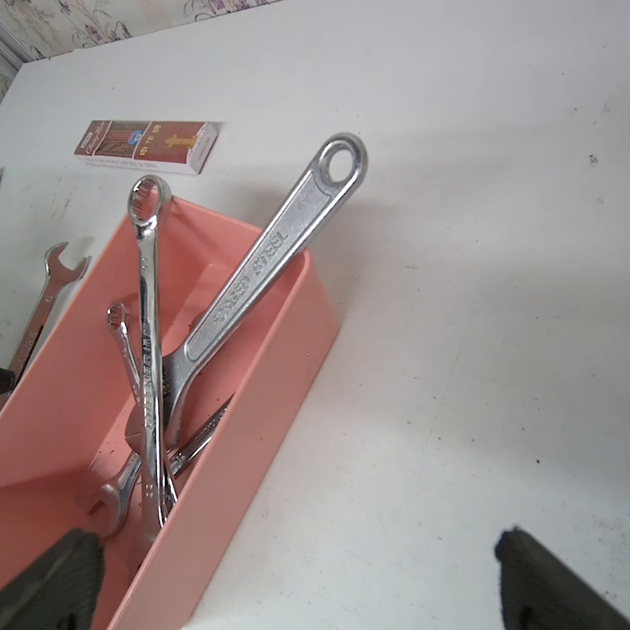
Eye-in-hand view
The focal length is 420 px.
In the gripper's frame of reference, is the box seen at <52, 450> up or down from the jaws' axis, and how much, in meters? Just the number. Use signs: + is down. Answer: 0.133
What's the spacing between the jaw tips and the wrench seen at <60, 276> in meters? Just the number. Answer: 0.428
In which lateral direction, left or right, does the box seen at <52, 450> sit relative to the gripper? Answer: left
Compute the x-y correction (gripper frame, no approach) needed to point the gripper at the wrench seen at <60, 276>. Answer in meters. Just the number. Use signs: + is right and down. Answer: (-0.242, 0.072)
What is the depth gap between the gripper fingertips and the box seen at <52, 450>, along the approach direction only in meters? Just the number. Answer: 0.171
